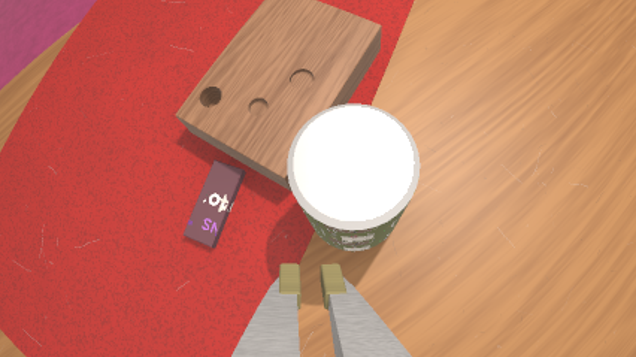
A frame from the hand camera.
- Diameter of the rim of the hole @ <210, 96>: 20 millimetres
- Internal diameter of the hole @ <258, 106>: 16 millimetres
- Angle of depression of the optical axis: 72 deg
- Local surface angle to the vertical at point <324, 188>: 90 deg
